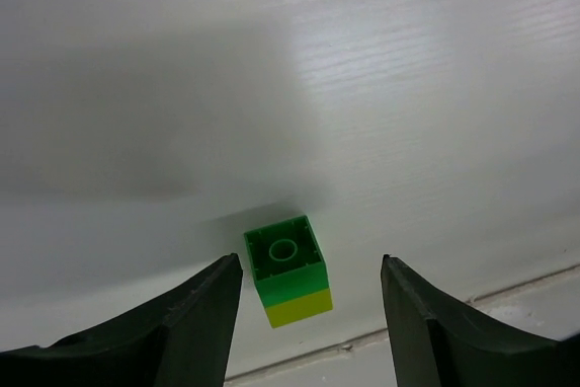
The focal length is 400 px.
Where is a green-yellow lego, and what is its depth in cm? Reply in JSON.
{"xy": [288, 267], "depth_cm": 17.6}
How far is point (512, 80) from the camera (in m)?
0.174
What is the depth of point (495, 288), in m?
0.300
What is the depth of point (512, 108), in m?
0.186
